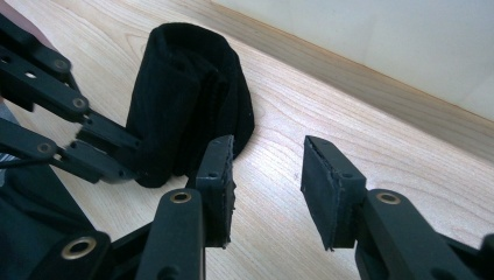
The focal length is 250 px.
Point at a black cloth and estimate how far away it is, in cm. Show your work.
Location: (191, 105)
Edge pixels: (131, 105), (251, 105)
Size in pixels = 251 − 131 = 120 px
Physical size ≈ 7.7 cm
Distance from the camera = focal length × physical size ÷ size in pixels = 250 × 7.7 ÷ 120 = 16.0 cm
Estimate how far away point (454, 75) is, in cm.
12.7
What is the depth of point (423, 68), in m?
0.14
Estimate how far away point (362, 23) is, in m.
0.14
